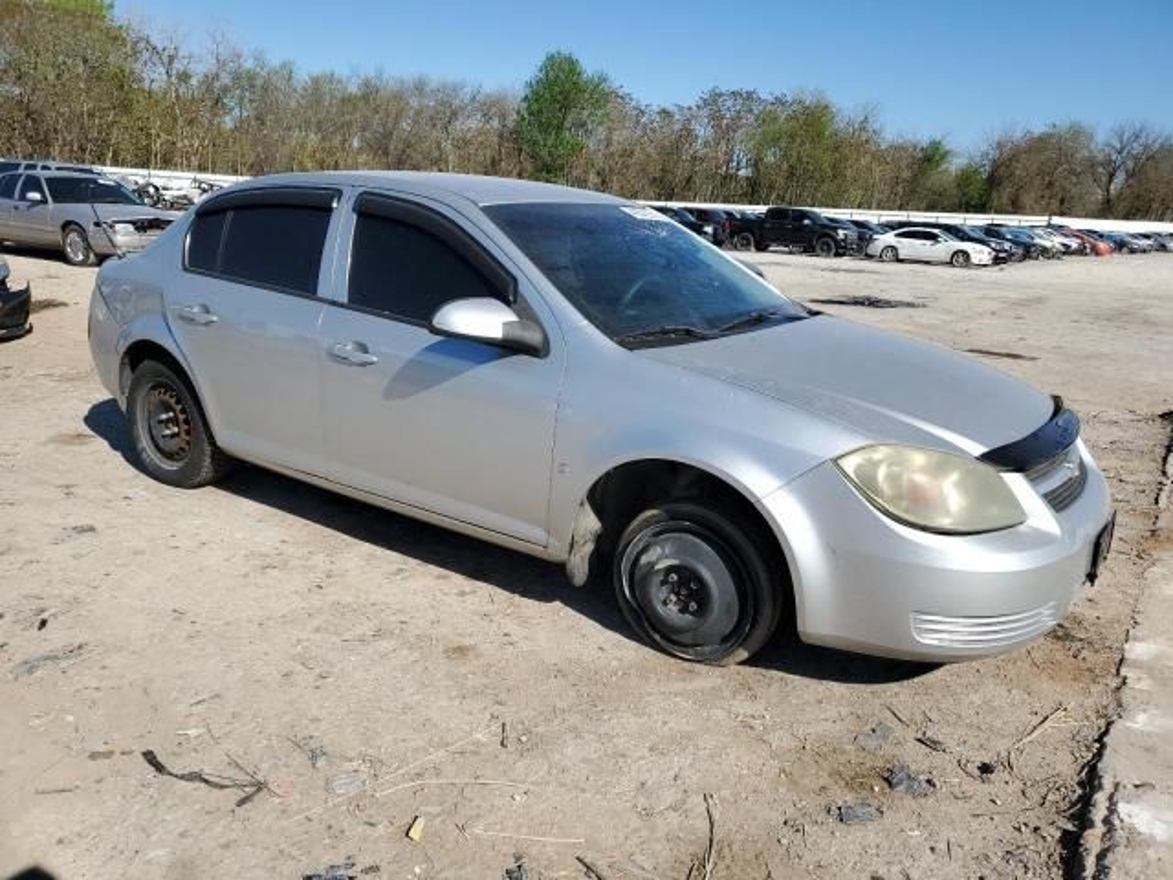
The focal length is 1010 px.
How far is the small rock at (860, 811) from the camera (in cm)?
286.9
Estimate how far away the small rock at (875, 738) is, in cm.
327.1
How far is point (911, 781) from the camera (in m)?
3.02
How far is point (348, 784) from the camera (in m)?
2.92
